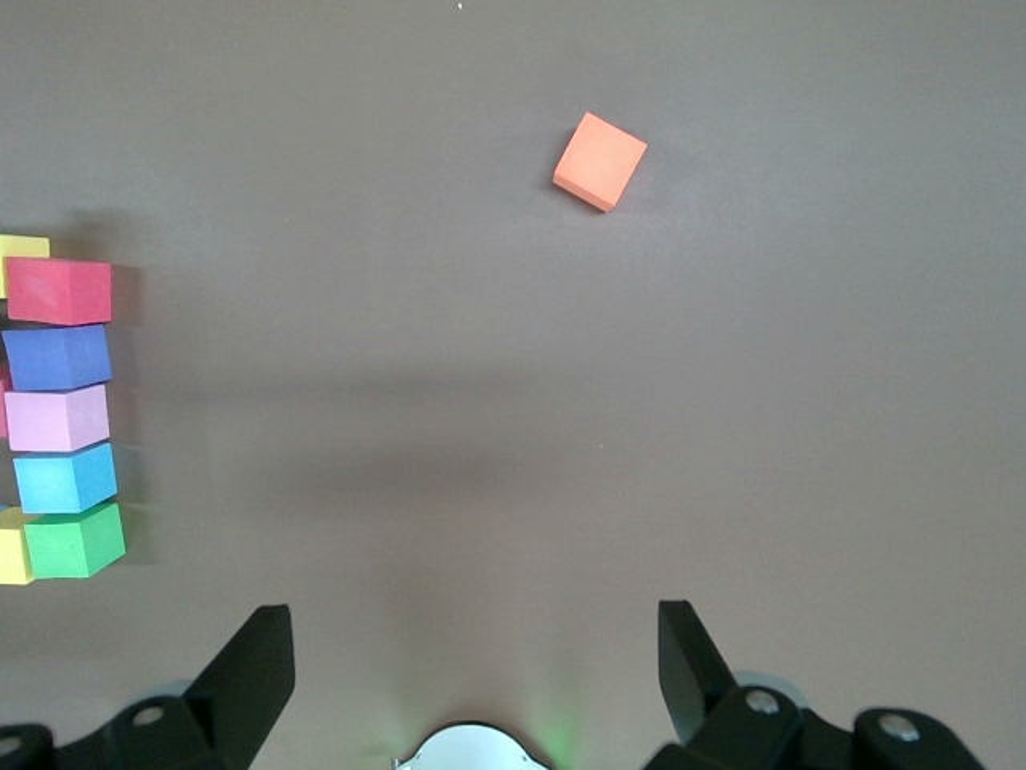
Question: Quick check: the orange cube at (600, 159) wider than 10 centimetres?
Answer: no

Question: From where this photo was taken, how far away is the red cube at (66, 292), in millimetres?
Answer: 589 millimetres

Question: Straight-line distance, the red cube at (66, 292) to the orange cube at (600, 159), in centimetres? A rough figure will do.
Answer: 52 centimetres

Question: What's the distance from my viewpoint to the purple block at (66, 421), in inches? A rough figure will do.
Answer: 24 inches

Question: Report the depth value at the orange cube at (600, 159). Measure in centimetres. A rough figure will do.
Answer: 55 centimetres

